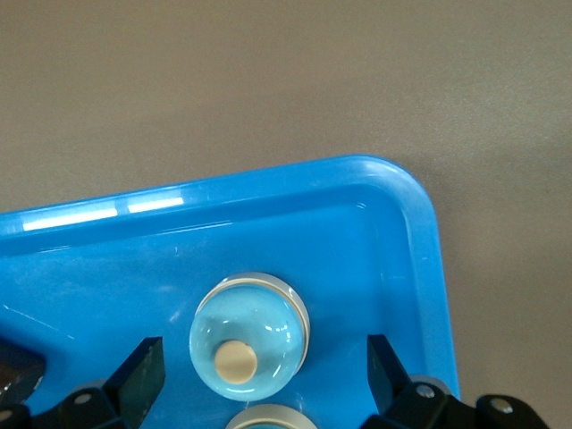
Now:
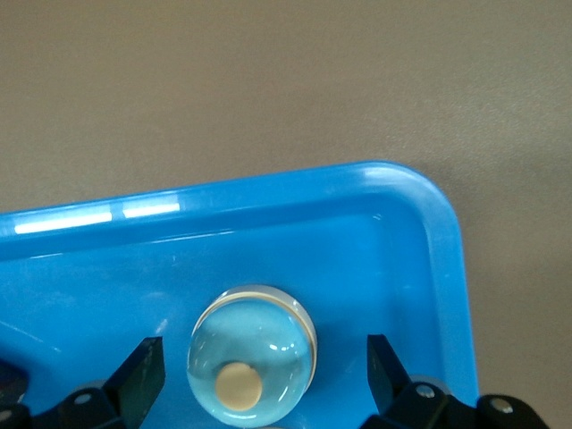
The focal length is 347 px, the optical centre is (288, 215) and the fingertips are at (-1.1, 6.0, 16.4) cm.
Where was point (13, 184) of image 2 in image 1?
[27, 184]
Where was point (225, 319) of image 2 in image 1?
[224, 302]
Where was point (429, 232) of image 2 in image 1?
[407, 219]
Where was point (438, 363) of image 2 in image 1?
[420, 352]
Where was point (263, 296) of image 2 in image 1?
[259, 282]
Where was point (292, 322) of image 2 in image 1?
[286, 305]
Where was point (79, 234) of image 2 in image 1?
[87, 229]
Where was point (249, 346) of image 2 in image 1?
[245, 326]
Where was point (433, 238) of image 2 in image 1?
[410, 224]
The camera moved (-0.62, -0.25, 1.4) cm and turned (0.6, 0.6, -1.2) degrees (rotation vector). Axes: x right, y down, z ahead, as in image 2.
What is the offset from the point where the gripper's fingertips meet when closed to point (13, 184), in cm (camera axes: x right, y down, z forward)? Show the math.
Match in image 1: (27, 184)
Lens distortion: small
Without the rotation = (27, 184) rotated by (-0.6, -0.6, 1.2) degrees = (22, 182)
Parallax in x = 22 − 13 = 9 px, too small to triangulate
Estimated depth ≈ 19.5 cm
Right of the camera ≈ -15.6 cm
Down from the camera ≈ -1.8 cm
From the fingertips = (right, down, depth) − fingertips = (-15.6, -1.8, 19.5) − (-1.1, 6.0, 16.4) = (-14.5, -7.8, 3.1) cm
If I closed now, would that point be between the fingertips? no
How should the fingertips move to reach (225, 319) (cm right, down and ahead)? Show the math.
Match in image 1: (224, 302)
Lens distortion: small
Without the rotation = (224, 302) rotated by (-0.6, -0.6, 1.2) degrees = (218, 305)
Parallax in y = 305 − 319 = -14 px
Pixels from centre = 305 − 215 = 90 px
Depth = (focal length × move down − pixels from centre × move ahead) / parallax = (347 × (-0.25) − 90 × 1.4) / (-14) = (-86.75 − 126) / (-14) = -212.75 / (-14) = 15.2 cm
Right of the camera = (x − centre x) × depth / focal length = (225 − 288) × 15.2 / 347 = -2.8 cm
Down from the camera = (y − centre y) × depth / focal length = (319 − 215) × 15.2 / 347 = 4.6 cm
From the fingertips = (right, down, depth) − fingertips = (-2.8, 4.6, 15.2) − (-1.1, 6.0, 16.4) = (-1.7, -1.4, -1.2) cm
If I closed now, would that point be between the fingertips? maybe
